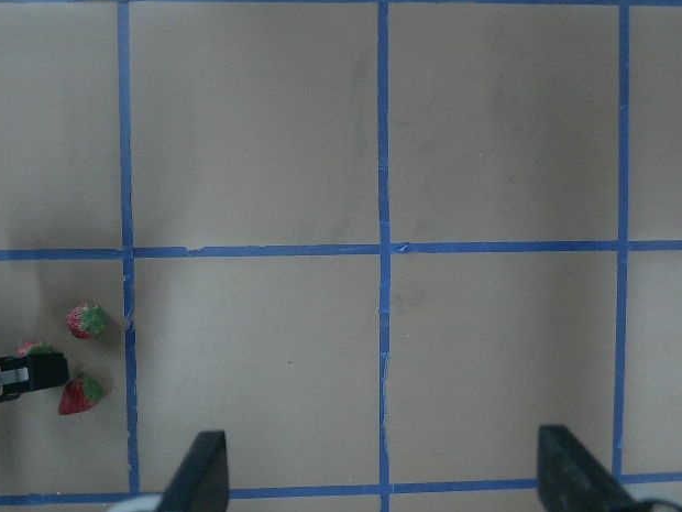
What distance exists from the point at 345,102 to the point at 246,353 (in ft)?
0.849

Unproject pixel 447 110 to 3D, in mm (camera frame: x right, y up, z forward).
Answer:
(102, 140, 492)

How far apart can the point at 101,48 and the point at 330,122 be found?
0.729ft

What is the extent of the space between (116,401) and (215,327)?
11.8 cm

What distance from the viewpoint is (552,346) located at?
0.509 m

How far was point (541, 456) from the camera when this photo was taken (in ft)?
0.469

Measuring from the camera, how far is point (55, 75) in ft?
1.543

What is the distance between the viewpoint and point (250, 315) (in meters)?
0.491

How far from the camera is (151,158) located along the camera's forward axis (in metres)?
0.479

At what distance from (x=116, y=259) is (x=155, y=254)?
0.037m

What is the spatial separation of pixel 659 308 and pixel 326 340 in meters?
0.337

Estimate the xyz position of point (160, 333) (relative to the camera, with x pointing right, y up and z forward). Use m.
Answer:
(-0.173, -0.074, 0.487)

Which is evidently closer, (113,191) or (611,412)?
(113,191)

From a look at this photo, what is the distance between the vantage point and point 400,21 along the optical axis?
485 millimetres

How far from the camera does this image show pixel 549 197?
50.1 centimetres

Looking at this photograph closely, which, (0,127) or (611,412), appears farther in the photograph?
(611,412)

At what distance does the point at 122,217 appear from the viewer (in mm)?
480

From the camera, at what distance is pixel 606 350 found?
512mm

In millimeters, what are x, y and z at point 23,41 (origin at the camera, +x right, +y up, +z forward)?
(-293, 198, 467)

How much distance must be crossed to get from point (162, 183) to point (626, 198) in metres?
0.453
